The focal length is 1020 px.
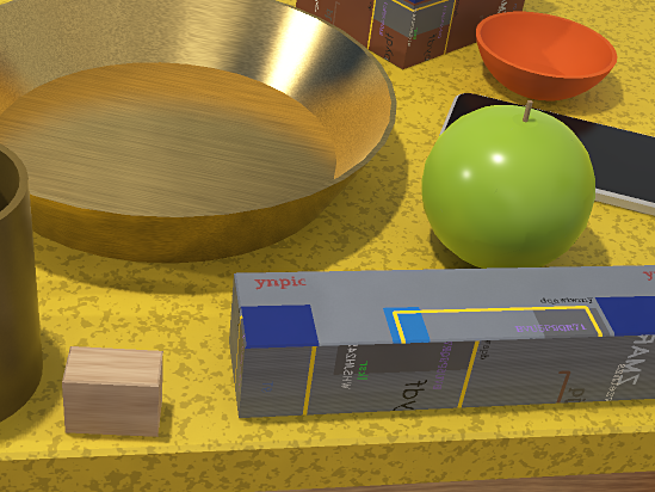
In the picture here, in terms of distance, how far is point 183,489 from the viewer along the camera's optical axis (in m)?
0.41

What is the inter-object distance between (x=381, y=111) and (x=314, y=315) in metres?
0.17

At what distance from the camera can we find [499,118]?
1.554ft

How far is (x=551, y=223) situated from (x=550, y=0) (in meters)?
0.37

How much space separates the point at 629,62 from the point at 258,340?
0.43m

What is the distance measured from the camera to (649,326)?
42.2 centimetres

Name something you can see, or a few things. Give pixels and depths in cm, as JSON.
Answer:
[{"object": "box", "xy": [459, 338], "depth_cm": 40.4}, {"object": "pan", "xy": [170, 114], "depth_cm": 58.0}, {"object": "bowl", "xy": [543, 54], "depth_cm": 68.3}, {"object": "block", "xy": [112, 391], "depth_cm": 38.2}]

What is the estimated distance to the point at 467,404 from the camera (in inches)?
16.84

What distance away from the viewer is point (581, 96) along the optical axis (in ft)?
2.17

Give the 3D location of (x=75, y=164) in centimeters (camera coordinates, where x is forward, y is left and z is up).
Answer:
(53.1, 13.0, 4.2)

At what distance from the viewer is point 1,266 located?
0.36 meters

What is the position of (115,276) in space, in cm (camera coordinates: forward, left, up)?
(47.1, 9.8, -1.4)

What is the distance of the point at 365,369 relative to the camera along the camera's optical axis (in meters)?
0.41

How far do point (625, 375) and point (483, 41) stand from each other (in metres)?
0.29

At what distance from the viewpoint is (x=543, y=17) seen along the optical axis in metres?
0.68

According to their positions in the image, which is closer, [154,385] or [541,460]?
[154,385]

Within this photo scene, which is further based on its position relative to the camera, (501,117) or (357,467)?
(501,117)
